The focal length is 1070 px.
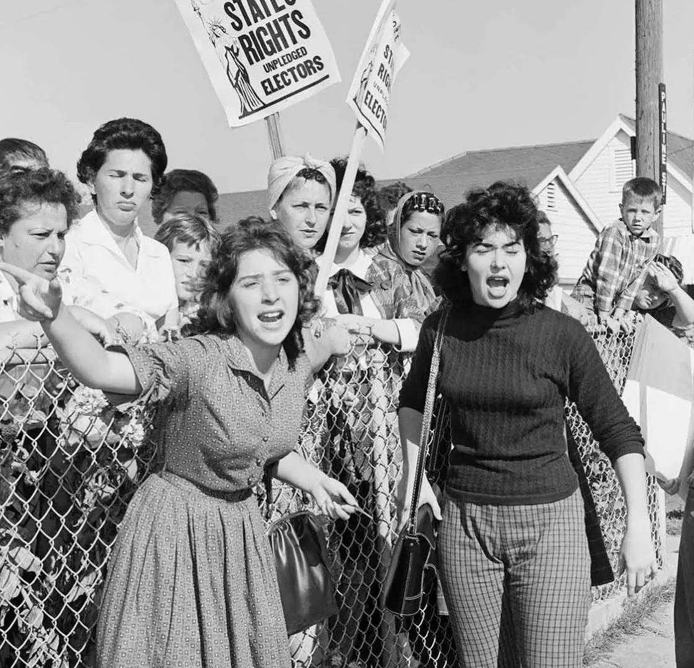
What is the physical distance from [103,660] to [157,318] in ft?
4.84

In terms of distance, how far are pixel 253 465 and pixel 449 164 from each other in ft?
113

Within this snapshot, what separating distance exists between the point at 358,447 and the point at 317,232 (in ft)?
3.06

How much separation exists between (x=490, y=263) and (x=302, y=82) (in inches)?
65.9

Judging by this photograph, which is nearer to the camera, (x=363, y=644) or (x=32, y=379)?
(x=32, y=379)

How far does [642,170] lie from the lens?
982 centimetres

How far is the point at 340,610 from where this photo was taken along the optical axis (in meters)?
4.18

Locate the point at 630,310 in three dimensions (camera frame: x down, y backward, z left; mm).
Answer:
(-145, -6560, -1744)

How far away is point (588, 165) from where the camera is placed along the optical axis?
34141mm

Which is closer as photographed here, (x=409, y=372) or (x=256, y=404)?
(x=256, y=404)

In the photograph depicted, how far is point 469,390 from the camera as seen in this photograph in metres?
3.33

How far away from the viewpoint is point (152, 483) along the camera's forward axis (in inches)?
112

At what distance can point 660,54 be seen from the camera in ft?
32.8

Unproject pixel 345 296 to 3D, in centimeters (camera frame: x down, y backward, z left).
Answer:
(-16, -450, 1)

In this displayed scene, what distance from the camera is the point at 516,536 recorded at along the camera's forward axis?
327 centimetres

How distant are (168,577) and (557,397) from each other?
52.7 inches

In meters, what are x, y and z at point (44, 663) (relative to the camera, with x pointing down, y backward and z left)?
(1.02, -3.28, 0.93)

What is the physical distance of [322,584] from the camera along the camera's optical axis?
3108mm

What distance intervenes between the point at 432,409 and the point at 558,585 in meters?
0.68

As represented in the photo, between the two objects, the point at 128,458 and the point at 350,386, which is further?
the point at 350,386

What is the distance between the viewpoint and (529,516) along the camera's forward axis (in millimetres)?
3268
